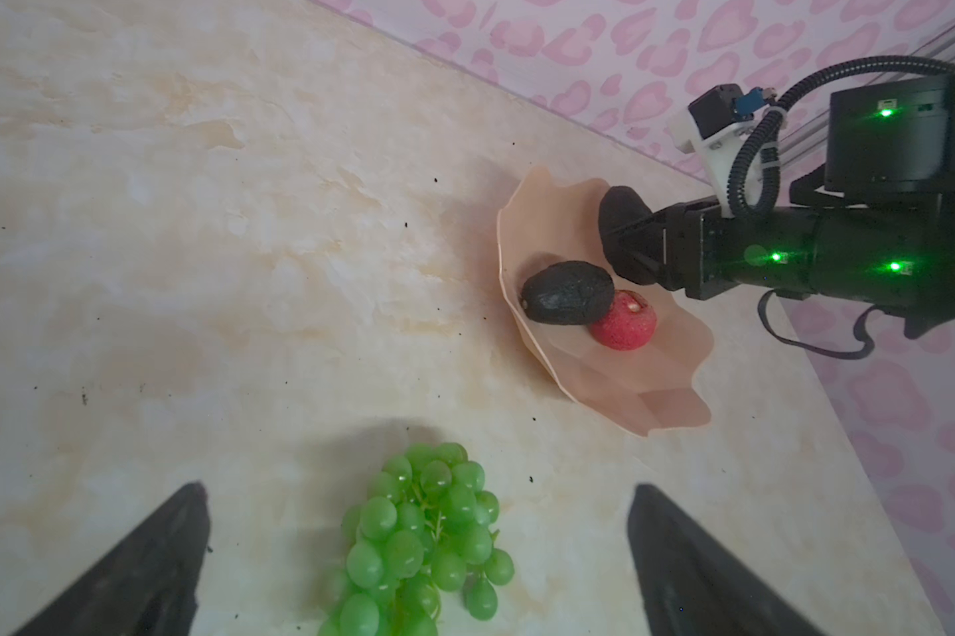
If the gripper must avoid moving toward the avocado, should it shift right or left in the camera image?
=> left
For 'the gripper does not have the avocado on its ___ side' to be inaccurate in the camera view, which word goes in the blank, right or left?
=> right
Which side of the grapes at (415, 553) is the red fruit at (624, 319) on, left or right?
=> right
On a slide of this picture viewed from its printed side, which way from the red fruit at (624, 319) is the grapes at (415, 553), right or left?
=> left
If a photographer sorted just the grapes at (415, 553) and the avocado into near and far layers, would the avocado go in the background or the foreground?
=> the background
Poking the bowl at (661, 402) so it moves away from the image's vertical centre line: left or right side?
=> left
